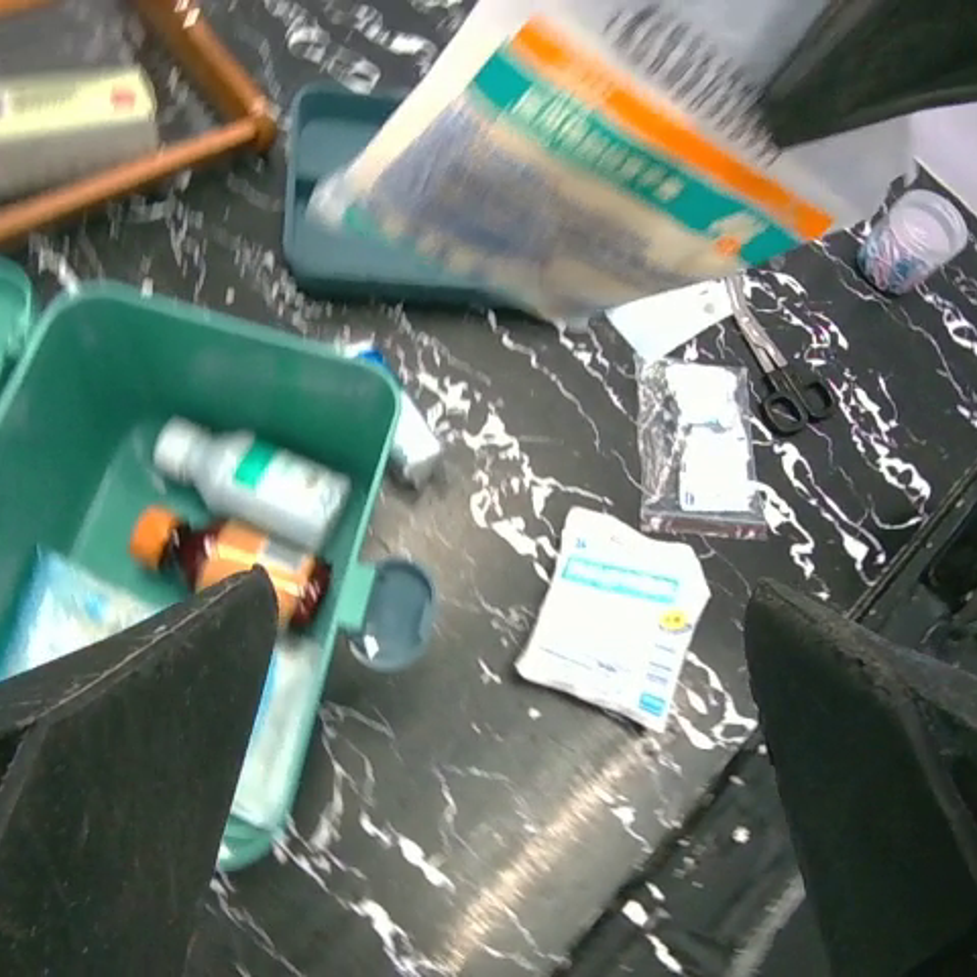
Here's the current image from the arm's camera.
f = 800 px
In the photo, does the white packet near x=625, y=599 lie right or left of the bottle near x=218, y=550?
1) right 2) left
1
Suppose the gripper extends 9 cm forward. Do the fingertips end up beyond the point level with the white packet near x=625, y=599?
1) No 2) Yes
1
